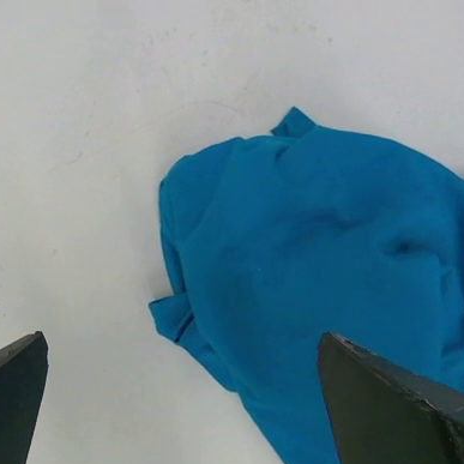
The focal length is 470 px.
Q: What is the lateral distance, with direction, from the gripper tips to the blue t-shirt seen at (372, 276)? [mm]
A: right by 100
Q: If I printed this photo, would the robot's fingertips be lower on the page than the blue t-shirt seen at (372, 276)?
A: yes
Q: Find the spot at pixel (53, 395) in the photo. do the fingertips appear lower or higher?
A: higher
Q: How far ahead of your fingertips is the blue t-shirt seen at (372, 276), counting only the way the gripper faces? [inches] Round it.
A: 3
